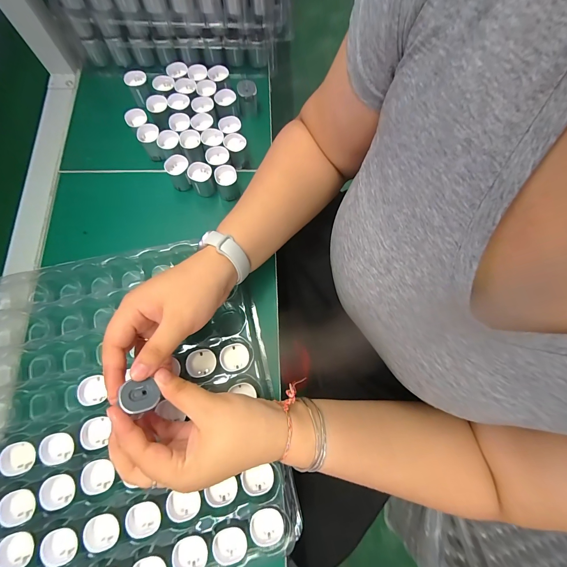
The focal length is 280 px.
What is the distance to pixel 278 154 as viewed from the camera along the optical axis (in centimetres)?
31.7

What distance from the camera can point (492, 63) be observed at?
0.463 feet

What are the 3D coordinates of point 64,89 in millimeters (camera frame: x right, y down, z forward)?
(-337, -299, 436)

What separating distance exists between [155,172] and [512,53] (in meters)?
0.399

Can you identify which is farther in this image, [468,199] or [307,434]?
[307,434]

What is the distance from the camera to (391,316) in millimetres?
241

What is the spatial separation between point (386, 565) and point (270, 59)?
1304 millimetres

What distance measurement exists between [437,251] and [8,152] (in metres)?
1.514

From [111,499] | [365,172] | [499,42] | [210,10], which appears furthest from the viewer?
[210,10]

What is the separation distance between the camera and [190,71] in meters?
0.422

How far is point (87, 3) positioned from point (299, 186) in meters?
0.384

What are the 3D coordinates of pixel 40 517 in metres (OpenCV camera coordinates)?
(-0.220, 0.211, 0.255)

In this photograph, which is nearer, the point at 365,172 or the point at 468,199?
the point at 468,199

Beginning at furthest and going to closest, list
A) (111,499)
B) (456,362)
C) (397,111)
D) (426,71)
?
(111,499) → (456,362) → (397,111) → (426,71)

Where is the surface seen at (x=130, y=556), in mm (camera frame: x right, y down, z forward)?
(-136, 242, 250)

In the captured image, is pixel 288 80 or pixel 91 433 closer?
pixel 91 433

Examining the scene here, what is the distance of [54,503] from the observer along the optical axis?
0.262 meters

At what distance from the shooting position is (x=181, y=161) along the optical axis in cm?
37.7

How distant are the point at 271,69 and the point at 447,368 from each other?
0.505 m

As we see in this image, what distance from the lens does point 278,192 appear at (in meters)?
0.302

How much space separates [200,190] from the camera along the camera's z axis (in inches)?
14.95

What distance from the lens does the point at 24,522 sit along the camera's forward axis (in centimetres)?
25.4
